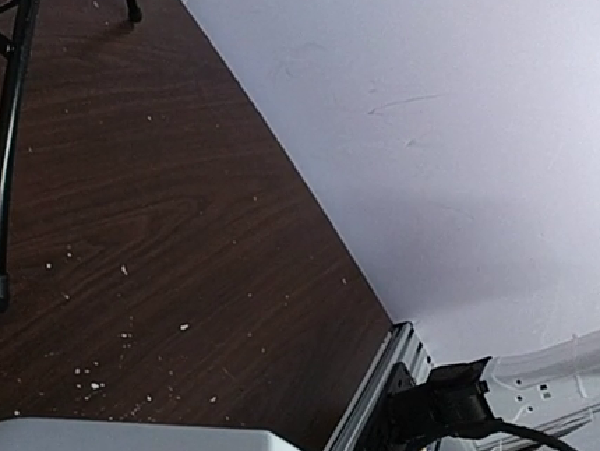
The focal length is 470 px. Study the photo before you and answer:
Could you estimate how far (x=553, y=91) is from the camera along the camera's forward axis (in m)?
0.587

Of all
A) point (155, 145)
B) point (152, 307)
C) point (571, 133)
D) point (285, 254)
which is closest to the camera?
point (152, 307)

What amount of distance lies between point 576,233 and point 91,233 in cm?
63.4

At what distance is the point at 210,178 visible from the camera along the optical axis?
51.0 cm

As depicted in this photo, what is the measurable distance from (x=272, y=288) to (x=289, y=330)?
49 mm

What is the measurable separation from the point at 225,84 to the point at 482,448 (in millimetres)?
734

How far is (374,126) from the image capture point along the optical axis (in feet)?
2.297

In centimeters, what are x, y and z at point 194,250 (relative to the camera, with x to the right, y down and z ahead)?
(-9.9, 2.3, 43.1)

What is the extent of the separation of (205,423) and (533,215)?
541 millimetres

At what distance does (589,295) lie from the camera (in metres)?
0.623

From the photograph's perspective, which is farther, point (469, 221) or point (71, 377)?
point (469, 221)

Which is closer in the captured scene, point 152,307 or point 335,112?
point 152,307

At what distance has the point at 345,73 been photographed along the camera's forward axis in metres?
0.699

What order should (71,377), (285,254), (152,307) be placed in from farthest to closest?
(285,254) > (152,307) > (71,377)

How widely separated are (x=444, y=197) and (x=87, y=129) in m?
0.504

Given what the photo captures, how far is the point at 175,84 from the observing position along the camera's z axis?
21.71 inches

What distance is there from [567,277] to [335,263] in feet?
1.175

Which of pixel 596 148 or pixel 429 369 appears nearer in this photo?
pixel 596 148

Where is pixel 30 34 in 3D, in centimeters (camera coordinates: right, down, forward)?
(-15.7, -11.7, 23.2)

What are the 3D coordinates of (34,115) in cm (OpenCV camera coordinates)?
(-22.4, -9.8, 35.0)

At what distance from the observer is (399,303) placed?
2.459 feet

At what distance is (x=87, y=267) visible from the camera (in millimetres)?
325

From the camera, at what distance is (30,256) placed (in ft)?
0.948
